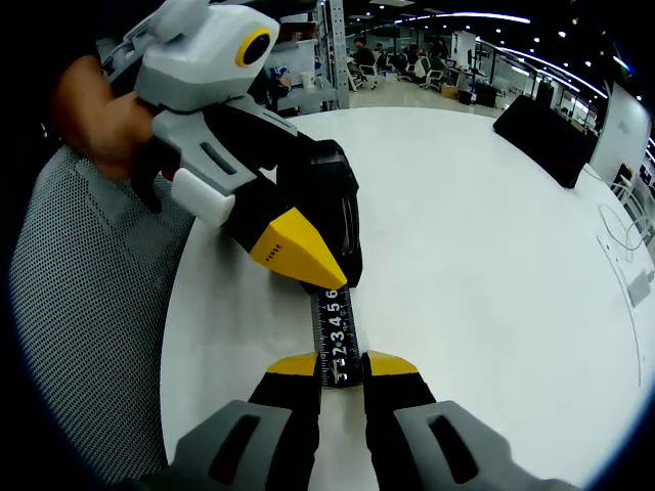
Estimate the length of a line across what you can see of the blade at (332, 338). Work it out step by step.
Physical span ≈ 2.3 cm
Edges: (316, 341), (356, 336)
Apparent span = √((356 - 316)² + (341 - 336)²) = 40 px
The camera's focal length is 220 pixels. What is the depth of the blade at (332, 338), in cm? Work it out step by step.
Distance = focal length · physical span / apparent span = 220 · 2.3 / 40 = 12.6 cm
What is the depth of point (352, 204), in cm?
11.7
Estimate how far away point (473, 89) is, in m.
2.74
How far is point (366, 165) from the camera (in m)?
0.25
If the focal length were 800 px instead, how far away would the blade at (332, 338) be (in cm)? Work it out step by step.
Distance = focal length · physical span / apparent span = 800 · 2.3 / 40 = 46.0 cm
